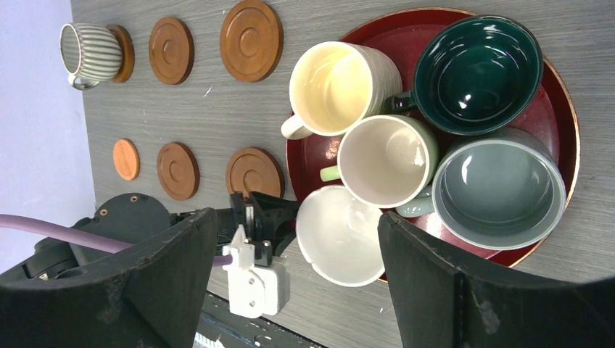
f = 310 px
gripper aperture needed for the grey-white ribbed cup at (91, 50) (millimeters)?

109 millimeters

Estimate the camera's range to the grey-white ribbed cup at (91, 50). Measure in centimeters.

54.4 centimeters

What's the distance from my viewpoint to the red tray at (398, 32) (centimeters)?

34.1 centimeters

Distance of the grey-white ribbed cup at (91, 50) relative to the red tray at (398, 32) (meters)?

0.523 meters

